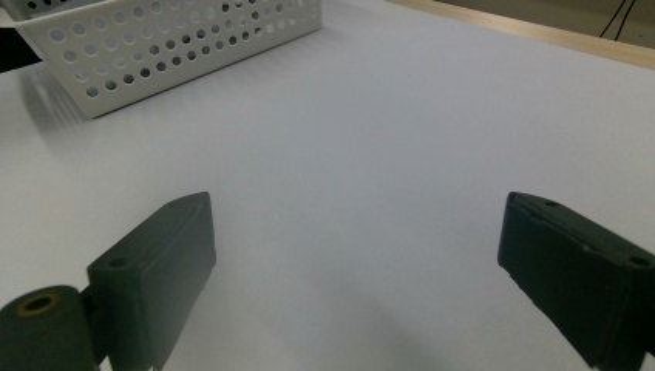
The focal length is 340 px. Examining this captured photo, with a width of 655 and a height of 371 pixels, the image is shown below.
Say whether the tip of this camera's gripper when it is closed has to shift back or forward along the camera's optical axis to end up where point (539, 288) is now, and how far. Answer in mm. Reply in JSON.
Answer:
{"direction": "back", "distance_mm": 30}

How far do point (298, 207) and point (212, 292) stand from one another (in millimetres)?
67

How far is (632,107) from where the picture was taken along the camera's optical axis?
248mm

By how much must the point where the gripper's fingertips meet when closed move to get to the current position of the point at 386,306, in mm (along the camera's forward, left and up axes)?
(44, -19, -50)

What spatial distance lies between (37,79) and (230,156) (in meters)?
0.284

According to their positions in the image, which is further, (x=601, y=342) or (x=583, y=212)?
(x=583, y=212)

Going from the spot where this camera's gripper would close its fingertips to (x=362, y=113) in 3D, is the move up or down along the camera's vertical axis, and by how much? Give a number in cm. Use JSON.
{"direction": "up", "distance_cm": 6.3}

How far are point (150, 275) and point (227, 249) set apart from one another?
0.410 feet

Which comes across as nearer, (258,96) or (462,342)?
(462,342)

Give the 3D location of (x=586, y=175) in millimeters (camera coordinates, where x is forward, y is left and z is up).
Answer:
(205, -160, 6)

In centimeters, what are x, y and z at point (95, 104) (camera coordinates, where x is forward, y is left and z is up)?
(28.2, 19.6, 6.8)

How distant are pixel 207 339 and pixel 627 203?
234mm

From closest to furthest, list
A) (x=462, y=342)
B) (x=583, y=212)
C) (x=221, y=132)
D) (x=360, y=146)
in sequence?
(x=462, y=342), (x=583, y=212), (x=360, y=146), (x=221, y=132)

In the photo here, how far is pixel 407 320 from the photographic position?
5.96 inches

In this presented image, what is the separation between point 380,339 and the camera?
14.6 cm

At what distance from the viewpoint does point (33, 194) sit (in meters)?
0.229

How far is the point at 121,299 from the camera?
6.1cm

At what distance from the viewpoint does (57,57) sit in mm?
249

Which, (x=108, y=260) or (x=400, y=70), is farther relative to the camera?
(x=400, y=70)

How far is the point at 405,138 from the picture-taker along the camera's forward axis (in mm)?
242

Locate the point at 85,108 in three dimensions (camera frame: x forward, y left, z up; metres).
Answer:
(0.280, 0.203, 0.064)

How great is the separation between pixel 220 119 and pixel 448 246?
20.2 centimetres

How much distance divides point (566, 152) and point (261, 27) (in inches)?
11.56

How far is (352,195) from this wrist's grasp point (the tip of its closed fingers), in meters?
0.095

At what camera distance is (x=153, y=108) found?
11.69 inches

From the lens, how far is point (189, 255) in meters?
0.079

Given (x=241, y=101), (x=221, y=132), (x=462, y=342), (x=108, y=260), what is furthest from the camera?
(x=241, y=101)
